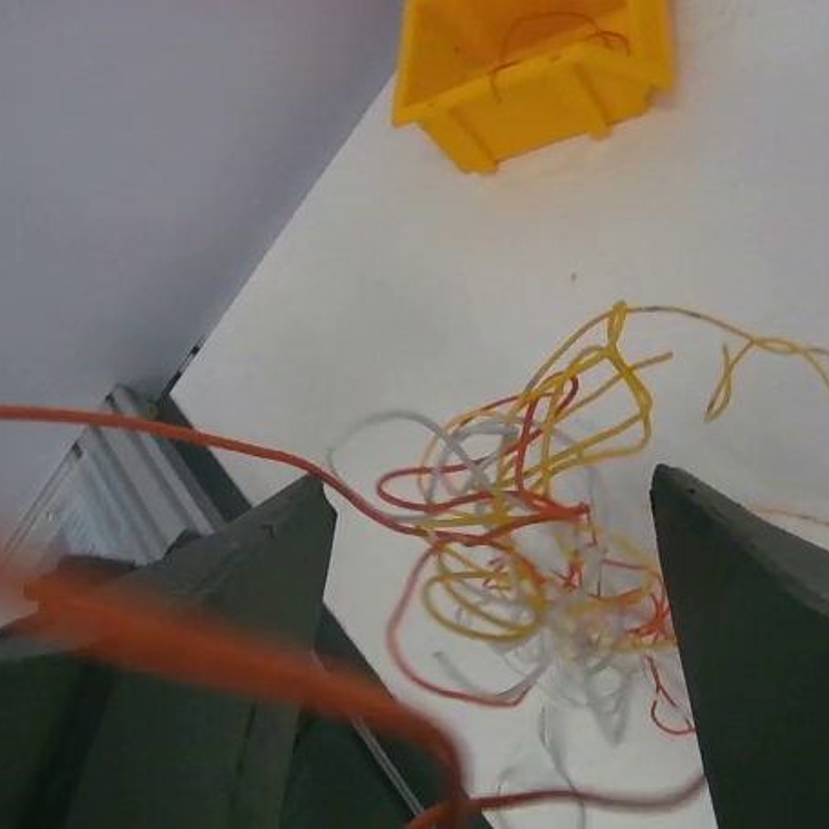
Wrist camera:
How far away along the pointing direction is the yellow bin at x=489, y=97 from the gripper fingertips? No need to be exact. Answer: Around 14 inches
